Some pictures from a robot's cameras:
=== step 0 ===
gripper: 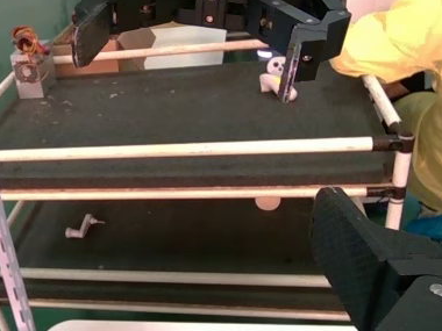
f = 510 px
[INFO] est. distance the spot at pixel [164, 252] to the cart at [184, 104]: 0.43 m
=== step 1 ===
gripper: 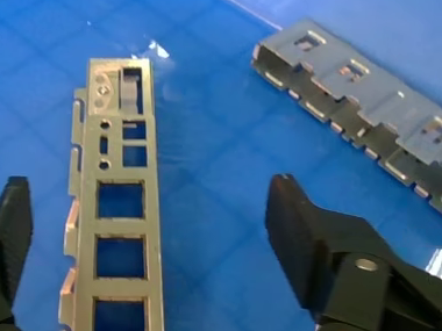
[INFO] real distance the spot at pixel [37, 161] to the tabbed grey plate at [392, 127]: 0.14 m
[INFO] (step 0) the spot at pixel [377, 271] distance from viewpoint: 0.13 m
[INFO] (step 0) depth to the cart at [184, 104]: 1.48 m
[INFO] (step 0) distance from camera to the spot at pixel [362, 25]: 1.64 m
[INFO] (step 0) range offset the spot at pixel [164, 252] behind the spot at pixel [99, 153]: 0.31 m
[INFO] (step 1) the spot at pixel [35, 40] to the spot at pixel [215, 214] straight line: 0.12 m
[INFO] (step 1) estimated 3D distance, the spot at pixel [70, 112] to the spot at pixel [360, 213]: 0.12 m
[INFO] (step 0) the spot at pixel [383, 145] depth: 1.26 m
